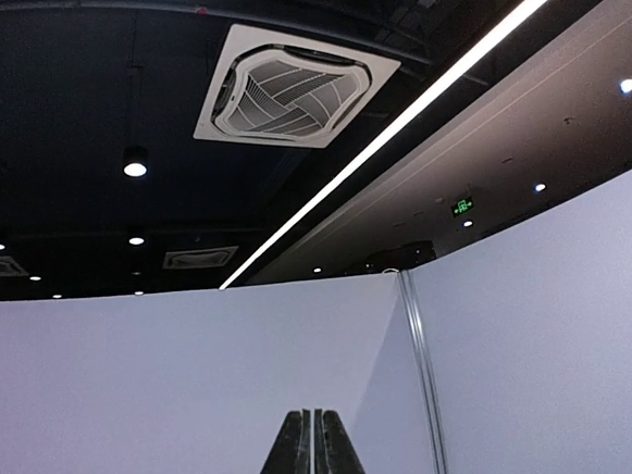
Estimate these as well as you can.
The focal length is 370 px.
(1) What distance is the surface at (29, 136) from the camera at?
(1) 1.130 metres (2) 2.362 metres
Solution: (2) 2.362 metres
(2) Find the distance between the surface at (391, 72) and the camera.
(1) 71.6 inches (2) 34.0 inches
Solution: (1) 71.6 inches
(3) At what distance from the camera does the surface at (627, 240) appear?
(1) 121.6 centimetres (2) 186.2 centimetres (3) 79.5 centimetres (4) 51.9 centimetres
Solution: (4) 51.9 centimetres
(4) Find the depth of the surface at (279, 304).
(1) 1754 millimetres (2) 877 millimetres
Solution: (2) 877 millimetres
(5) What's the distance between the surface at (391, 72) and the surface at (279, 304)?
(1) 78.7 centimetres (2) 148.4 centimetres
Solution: (2) 148.4 centimetres
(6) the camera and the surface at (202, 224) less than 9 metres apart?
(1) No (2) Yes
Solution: (2) Yes
